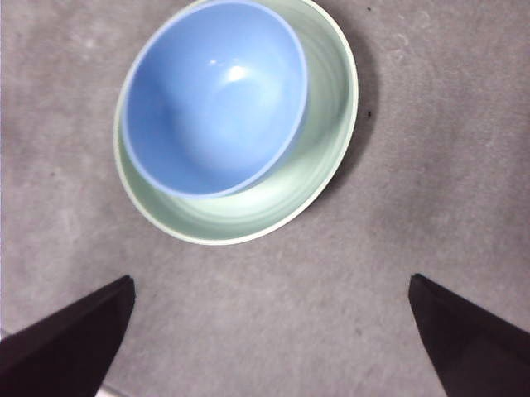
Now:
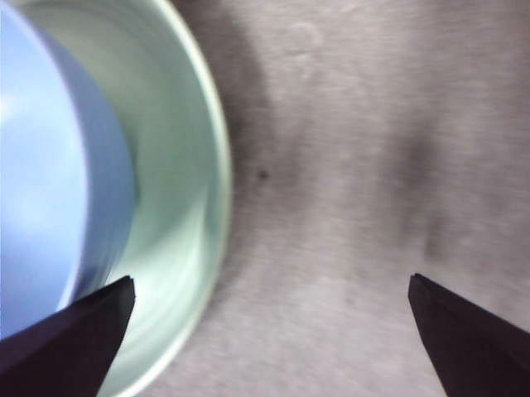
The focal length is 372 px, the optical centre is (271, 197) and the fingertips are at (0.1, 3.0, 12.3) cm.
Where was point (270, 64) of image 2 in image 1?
[378, 55]
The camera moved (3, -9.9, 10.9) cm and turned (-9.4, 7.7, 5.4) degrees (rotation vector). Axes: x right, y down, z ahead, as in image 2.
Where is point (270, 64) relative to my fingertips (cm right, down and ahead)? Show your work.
In image 1: (378, 55)
Lens distortion: small
With the camera's turn undone = (378, 55) rotated by (9.4, -7.7, -5.4) degrees = (315, -23)
Disparity in y = -23 - 64 = -87 px
Pixels from centre = -23 - 197 = -220 px
Depth = (focal length * move down - pixels from centre * move ahead) / disparity = (372 * (-9.9) - (-220) * 10.9) / (-87) = (-3682.8 - (-2398)) / (-87) = -1284.8 / (-87) = 14.8 cm
Right of the camera = (x - centre x) * depth / focal length = (270 - 271) * 14.8 / 372 = 0.0 cm
Down from the camera = (y - centre y) * depth / focal length = (64 - 197) * 14.8 / 372 = -5.3 cm
Offset = (right, down, depth) - fingertips = (0.0, -5.3, 14.8) - (0.1, 3.0, 12.3) = (-0.1, -8.3, 2.5) cm
Between the fingers? no
